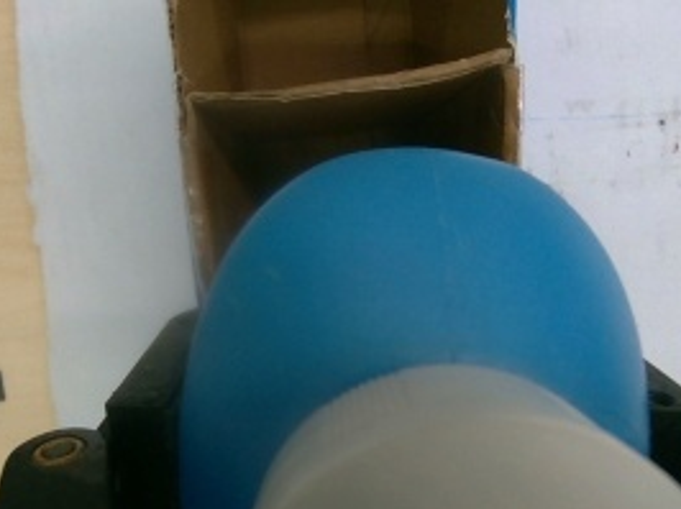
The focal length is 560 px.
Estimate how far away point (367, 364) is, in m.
0.077
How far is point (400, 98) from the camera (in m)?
0.185
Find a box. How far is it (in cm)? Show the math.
Pixel: (267, 103)
Endpoints: (181, 143), (518, 114)
Size in pixels = sqrt((518 - 181)^2 + (143 - 114)^2) = 338 px
Physical size ≈ 10.0 cm
Distance = focal length * physical size / size in pixels = 560 * 10.0 / 338 = 16.6 cm
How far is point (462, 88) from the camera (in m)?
0.183
